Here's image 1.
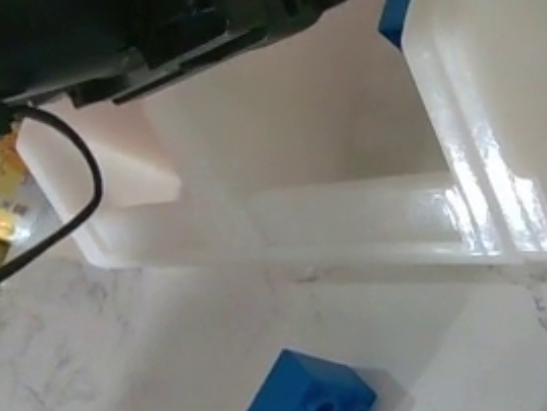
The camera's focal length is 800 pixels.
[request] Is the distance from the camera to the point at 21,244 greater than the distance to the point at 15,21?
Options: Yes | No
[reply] Yes
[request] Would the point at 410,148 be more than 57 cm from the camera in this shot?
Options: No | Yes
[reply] No
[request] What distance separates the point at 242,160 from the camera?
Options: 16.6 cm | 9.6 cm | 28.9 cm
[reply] 28.9 cm
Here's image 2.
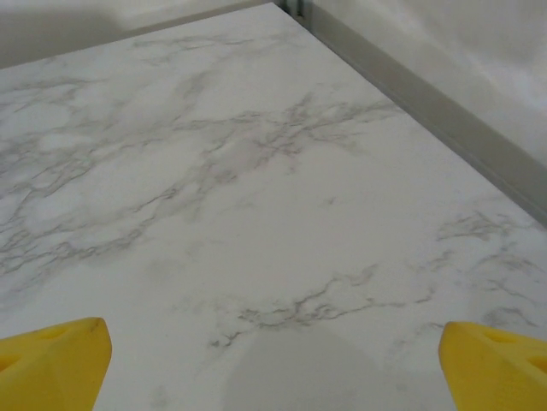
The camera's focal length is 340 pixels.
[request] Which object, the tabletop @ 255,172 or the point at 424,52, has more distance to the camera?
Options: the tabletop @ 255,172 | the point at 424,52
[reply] the point at 424,52
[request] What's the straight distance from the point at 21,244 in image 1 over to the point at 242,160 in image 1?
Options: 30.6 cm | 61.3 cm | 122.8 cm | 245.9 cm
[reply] 30.6 cm
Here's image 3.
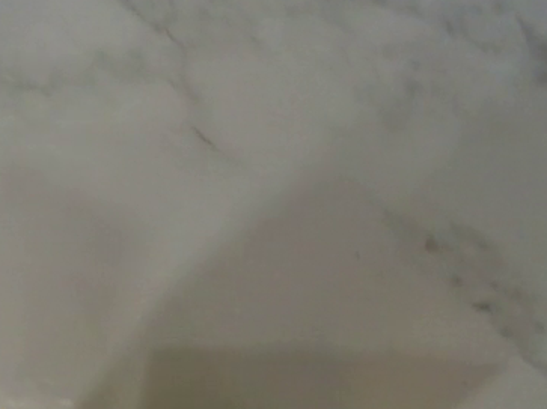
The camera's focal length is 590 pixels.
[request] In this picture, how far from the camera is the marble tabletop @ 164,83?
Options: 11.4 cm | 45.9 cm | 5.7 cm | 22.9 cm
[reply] 11.4 cm
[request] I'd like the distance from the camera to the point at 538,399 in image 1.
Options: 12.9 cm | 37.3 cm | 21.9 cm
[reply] 21.9 cm
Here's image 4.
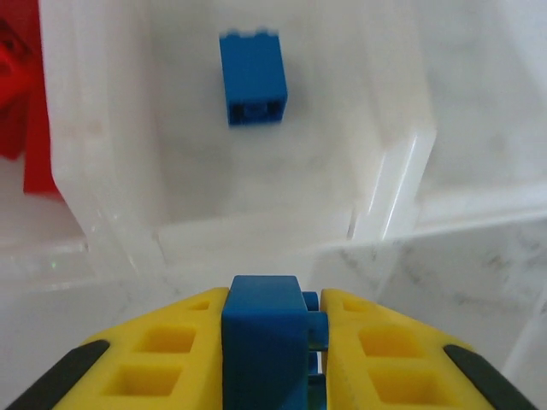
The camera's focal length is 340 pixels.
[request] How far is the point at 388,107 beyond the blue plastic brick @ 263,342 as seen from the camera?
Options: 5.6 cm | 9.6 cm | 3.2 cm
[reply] 5.6 cm
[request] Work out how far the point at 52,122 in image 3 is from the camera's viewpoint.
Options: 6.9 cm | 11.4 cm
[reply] 11.4 cm
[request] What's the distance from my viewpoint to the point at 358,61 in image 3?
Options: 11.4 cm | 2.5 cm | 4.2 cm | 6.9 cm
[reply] 11.4 cm
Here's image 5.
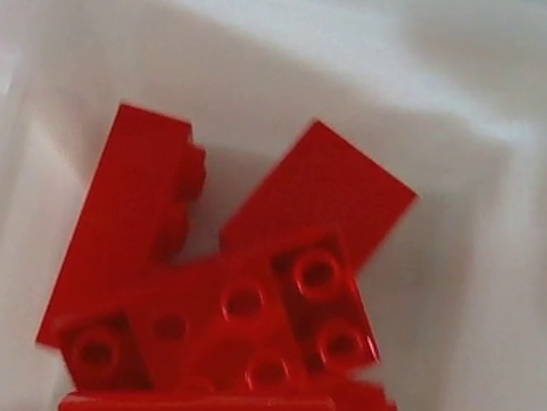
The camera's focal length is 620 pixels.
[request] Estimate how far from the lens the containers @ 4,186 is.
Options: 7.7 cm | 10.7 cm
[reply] 10.7 cm
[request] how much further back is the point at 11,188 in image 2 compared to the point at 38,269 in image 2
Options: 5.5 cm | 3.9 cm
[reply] 3.9 cm
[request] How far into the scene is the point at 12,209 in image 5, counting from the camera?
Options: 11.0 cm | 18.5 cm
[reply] 11.0 cm
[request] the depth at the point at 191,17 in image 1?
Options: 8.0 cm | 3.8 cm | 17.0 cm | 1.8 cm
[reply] 17.0 cm
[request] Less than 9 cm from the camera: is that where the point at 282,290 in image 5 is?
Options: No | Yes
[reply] No
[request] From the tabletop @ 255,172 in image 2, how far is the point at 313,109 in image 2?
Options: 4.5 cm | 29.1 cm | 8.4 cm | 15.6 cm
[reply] 8.4 cm
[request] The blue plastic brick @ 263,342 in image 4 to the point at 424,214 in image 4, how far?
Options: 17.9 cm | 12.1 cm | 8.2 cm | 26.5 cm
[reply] 12.1 cm
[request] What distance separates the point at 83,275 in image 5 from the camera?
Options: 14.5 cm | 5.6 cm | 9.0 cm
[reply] 14.5 cm
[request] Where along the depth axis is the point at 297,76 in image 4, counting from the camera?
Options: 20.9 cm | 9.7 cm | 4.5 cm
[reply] 20.9 cm
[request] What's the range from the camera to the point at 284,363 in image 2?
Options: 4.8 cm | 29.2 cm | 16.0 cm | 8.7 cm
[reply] 16.0 cm
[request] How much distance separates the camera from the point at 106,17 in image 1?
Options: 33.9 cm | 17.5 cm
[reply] 17.5 cm
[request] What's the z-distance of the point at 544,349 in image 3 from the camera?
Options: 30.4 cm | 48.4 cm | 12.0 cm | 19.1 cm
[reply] 12.0 cm
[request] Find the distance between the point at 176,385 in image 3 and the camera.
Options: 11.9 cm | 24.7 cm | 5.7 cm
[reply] 11.9 cm
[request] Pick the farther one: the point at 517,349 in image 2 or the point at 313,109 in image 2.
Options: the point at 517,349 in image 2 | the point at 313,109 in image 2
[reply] the point at 313,109 in image 2
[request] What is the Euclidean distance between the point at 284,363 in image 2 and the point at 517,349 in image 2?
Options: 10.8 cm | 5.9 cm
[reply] 10.8 cm
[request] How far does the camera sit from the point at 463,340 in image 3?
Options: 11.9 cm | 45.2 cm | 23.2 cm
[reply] 11.9 cm
